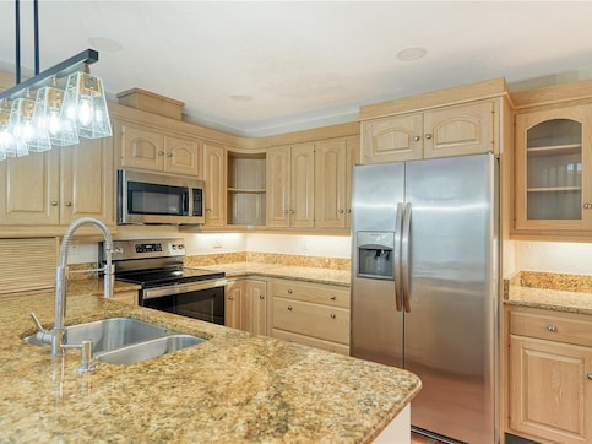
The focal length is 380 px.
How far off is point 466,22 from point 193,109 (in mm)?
2539

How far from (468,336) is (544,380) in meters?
0.50

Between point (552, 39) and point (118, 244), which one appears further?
point (118, 244)

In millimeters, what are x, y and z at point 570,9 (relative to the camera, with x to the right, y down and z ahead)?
(1379, -1067, 1848)

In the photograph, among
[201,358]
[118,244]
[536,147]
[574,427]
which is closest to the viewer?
[201,358]

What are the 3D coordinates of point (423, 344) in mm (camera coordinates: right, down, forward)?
(827, 789, 2428)

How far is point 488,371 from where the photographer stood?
7.26 feet

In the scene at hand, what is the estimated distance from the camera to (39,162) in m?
2.60

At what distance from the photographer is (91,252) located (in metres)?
3.16

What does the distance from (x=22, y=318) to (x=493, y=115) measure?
9.06 ft

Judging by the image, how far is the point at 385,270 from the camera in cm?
263

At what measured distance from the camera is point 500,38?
2147 millimetres

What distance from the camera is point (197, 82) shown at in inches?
117

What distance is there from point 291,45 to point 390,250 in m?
1.46

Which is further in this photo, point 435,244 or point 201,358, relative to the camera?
point 435,244

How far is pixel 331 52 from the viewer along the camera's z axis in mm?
2394

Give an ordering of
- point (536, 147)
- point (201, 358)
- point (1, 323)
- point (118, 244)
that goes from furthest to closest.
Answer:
1. point (118, 244)
2. point (536, 147)
3. point (1, 323)
4. point (201, 358)

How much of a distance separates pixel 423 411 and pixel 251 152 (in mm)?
2802

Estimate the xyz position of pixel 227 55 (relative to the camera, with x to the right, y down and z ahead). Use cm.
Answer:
(-44, -107, 247)

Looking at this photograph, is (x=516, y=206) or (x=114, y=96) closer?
(x=516, y=206)

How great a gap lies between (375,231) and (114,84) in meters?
2.31

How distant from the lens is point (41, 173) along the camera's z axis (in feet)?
8.54

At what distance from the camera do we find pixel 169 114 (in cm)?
341
